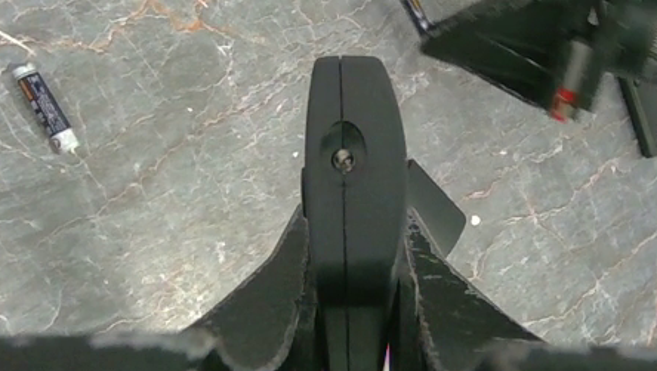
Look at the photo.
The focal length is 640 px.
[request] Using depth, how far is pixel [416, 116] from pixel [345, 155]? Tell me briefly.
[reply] About 317 mm.
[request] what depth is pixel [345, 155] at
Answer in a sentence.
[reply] I'd say 91 mm.
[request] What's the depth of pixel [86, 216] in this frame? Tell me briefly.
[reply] Somewhere near 300 mm.
